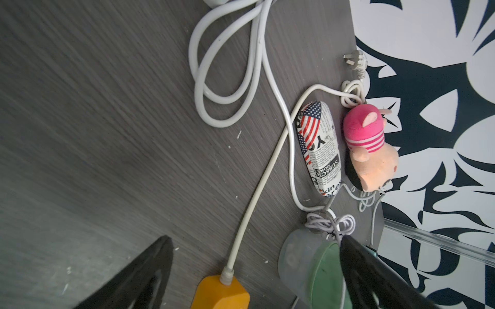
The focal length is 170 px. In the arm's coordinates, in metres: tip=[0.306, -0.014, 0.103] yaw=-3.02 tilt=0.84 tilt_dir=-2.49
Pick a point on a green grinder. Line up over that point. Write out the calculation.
Green grinder: pixel (316, 269)
Where the gripper would land: (188, 203)
Error right in the image ~ 0.134 m
Error up in the image ~ -0.101 m
Image right, in the arm's axes = (cos(yaw), sin(yaw)) = (cos(-3.02), sin(-3.02)) = (-0.993, -0.121)
Image up, in the arm's axes = (-sin(yaw), cos(yaw)) = (0.121, -0.993)
Move = error right * image right + error up * image up = 0.134 * (-0.993, -0.121) + (-0.101) * (0.121, -0.993) = (-0.145, 0.084) m
New position = tip + move = (0.306, -0.014) + (-0.145, 0.084) = (0.161, 0.070) m
Distance to move = sqrt((-0.145)**2 + 0.084**2) = 0.168 m
Lined up before the move (within 0.02 m)? 0.168 >= 0.02, so no
